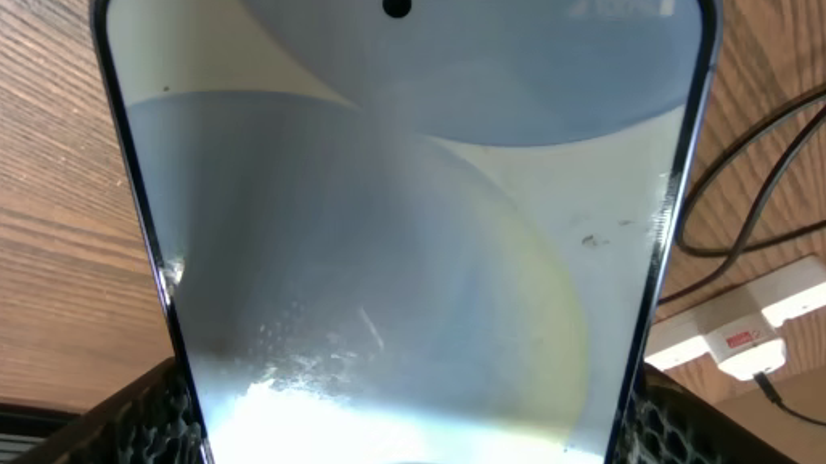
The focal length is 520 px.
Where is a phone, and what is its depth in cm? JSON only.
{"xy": [408, 118], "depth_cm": 6.6}
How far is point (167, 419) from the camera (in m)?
0.079
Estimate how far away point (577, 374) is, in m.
0.083
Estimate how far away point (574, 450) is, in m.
0.090
